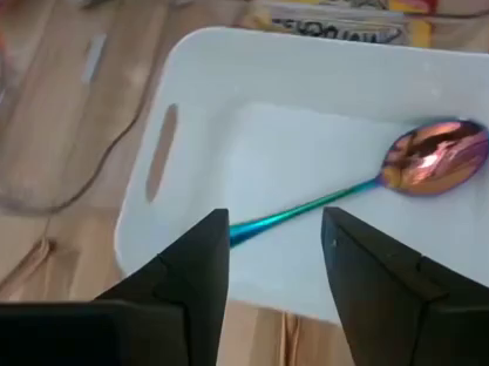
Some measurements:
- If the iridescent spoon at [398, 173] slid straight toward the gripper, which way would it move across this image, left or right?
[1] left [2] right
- 1
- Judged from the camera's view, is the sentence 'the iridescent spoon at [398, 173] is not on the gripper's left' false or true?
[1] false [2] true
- 2
